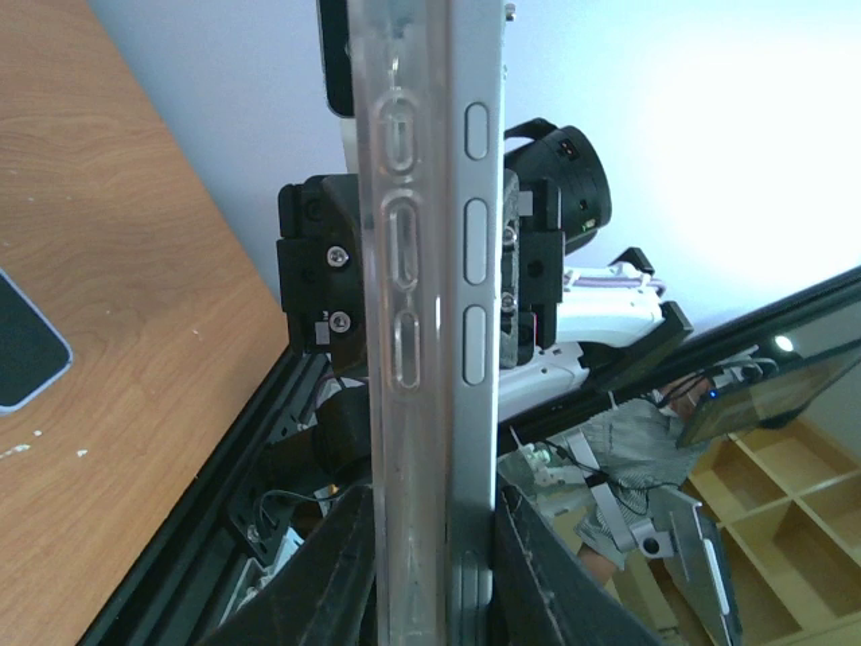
<question>How far is the phone seen at (34, 350) from where the picture was taken?</question>
<answer>34.1 centimeters</answer>
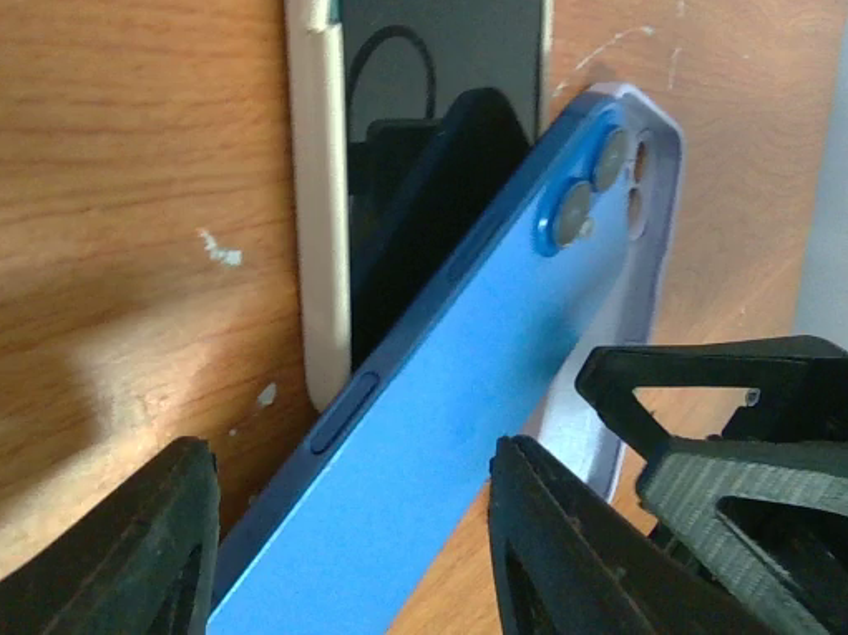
<question>How far is the blue phone from where the picture was taken?</question>
<answer>12.1 centimeters</answer>
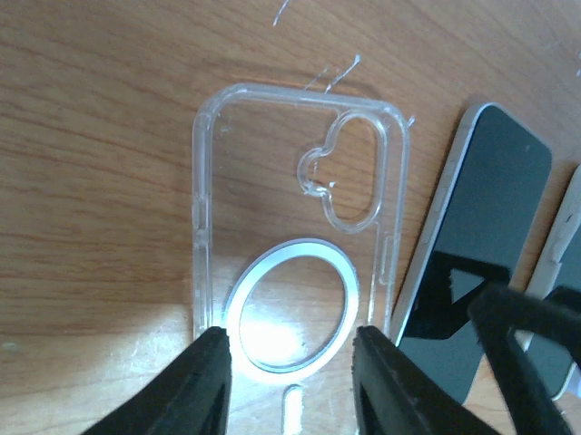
<question>How far is the phone seen at (497, 168) from where the picture was taken?</question>
<answer>16.2 centimeters</answer>
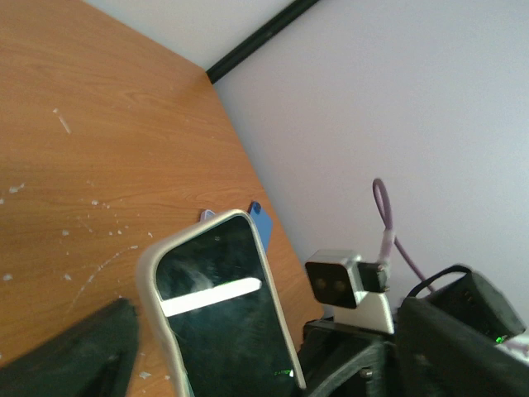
<question>How far is the white-edged phone from where the picture was taken?</question>
<answer>16.0 centimeters</answer>
